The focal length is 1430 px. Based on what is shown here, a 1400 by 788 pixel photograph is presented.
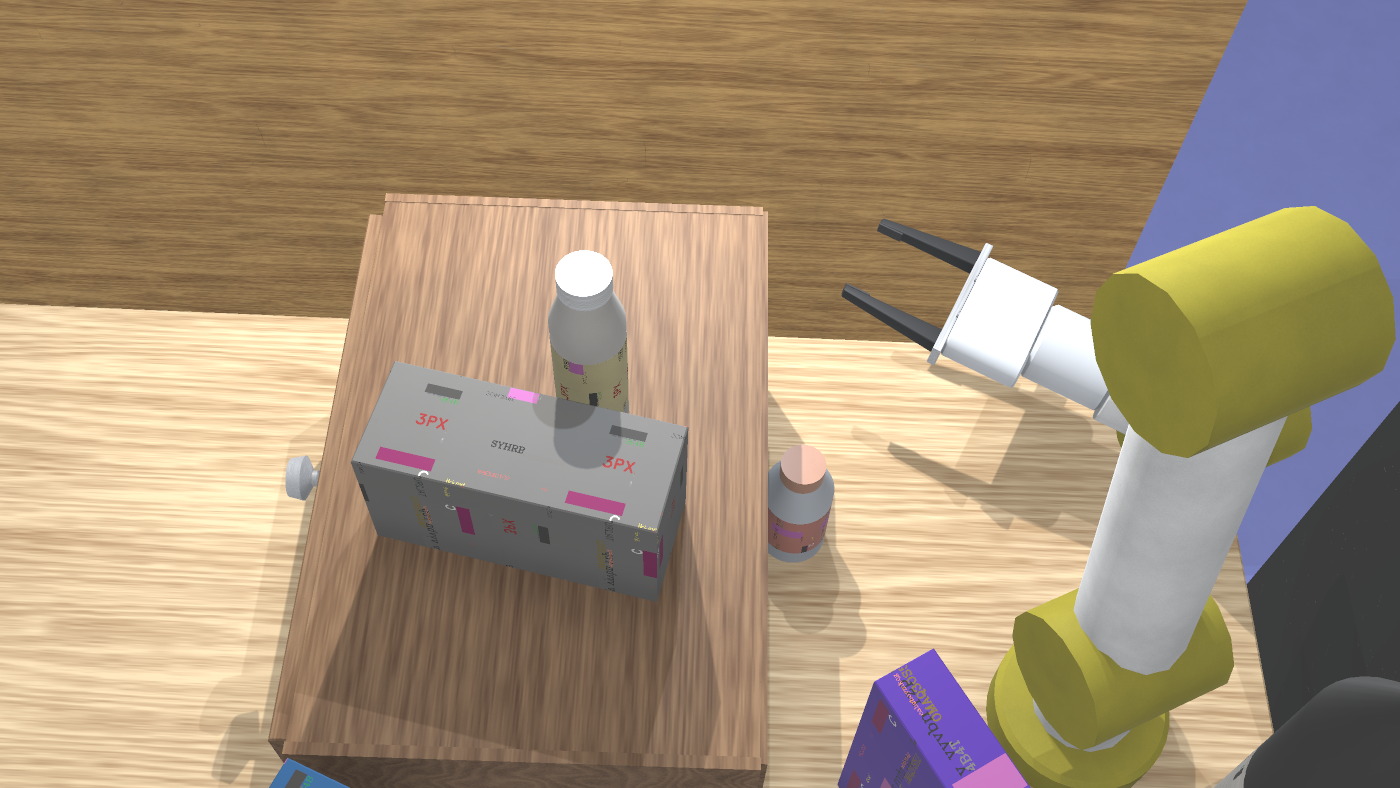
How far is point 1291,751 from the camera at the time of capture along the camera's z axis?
0.714 m

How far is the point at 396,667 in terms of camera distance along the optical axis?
766 mm

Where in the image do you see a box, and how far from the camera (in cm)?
[524, 479], 73.2 cm

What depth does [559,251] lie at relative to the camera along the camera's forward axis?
918 millimetres

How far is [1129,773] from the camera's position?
0.898 m

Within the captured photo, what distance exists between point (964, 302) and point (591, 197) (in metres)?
0.440

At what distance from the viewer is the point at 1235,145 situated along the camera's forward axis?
7.782 ft

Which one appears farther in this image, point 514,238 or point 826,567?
point 826,567

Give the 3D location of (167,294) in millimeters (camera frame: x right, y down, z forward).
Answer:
(-543, -102, 1456)

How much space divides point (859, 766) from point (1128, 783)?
179mm

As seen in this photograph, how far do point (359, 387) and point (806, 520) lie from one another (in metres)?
0.305

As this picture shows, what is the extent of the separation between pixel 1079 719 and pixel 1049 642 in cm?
4.7

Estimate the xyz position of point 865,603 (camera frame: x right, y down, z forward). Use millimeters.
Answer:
(115, 146, 994)

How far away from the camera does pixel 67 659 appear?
95.7 centimetres

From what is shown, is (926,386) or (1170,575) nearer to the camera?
(1170,575)

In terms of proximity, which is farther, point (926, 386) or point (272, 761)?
point (926, 386)

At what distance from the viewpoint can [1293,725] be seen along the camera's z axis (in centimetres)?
72.3

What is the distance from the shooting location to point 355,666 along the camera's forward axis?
766 millimetres
